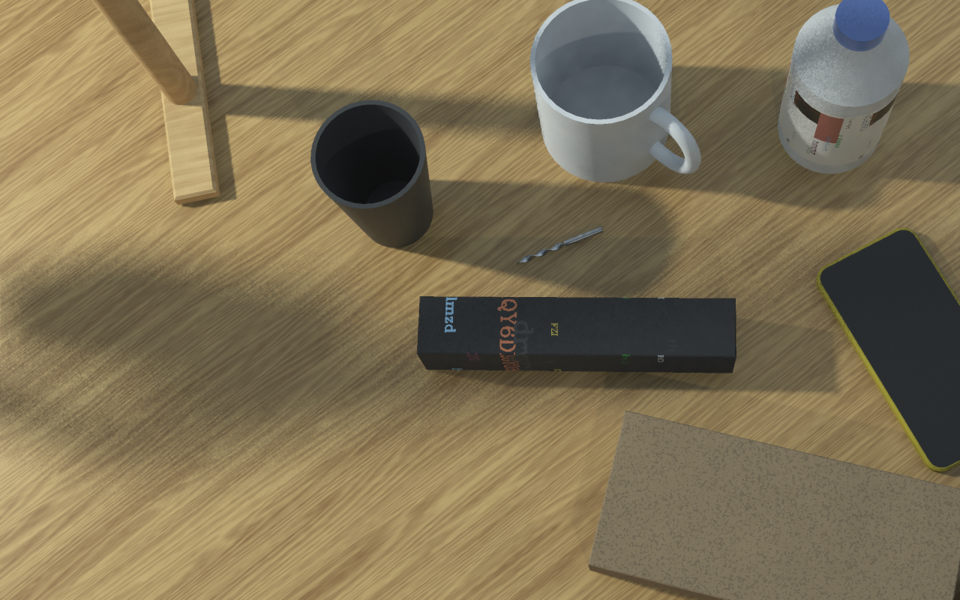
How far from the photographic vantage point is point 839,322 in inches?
36.53

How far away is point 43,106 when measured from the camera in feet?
3.41

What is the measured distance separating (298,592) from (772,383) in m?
0.33

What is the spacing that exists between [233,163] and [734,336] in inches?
14.42

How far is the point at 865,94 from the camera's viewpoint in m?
0.85

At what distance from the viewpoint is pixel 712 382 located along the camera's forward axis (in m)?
0.93

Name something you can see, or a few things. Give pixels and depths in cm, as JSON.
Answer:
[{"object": "bottle", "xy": [841, 85], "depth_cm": 84.8}, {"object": "phone", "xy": [904, 336], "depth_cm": 91.6}]

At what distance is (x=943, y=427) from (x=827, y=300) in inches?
4.17

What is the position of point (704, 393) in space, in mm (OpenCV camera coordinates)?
(143, 60, 929)

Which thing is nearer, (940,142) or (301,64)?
(940,142)

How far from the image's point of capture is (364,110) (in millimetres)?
898

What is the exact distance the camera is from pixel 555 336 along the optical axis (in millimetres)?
904

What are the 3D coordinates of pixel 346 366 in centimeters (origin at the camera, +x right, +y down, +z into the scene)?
(-8.8, 4.4, 96.0)

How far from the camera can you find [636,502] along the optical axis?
87.9cm

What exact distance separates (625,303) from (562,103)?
0.16 meters

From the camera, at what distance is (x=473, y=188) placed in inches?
38.77

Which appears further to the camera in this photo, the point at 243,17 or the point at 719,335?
the point at 243,17

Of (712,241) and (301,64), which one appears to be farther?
(301,64)
